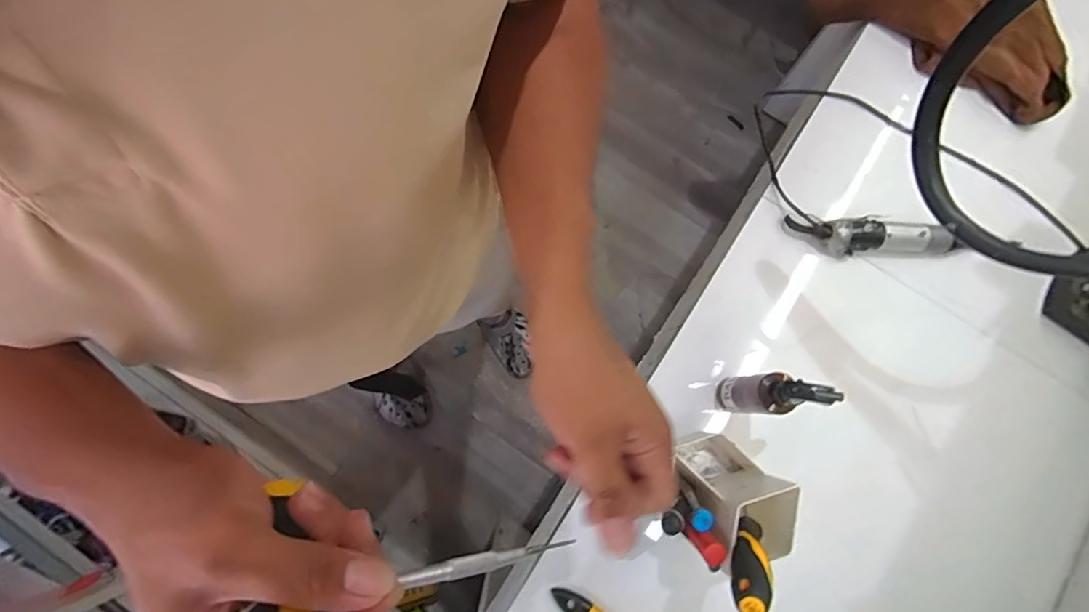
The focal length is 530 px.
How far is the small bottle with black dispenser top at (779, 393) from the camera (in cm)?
50.5
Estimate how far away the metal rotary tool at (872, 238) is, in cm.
60.0
